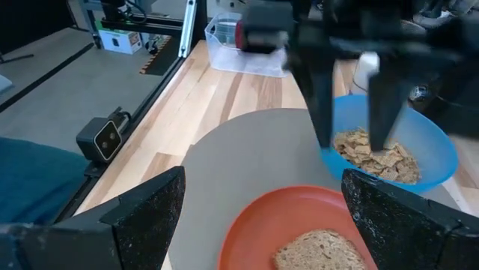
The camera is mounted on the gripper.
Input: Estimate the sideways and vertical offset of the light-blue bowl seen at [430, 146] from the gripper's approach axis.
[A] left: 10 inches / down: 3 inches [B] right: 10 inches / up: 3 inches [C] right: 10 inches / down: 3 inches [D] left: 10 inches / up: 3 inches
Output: [C]
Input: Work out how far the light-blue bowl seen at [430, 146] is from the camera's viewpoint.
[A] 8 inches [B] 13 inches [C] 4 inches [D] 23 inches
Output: [B]
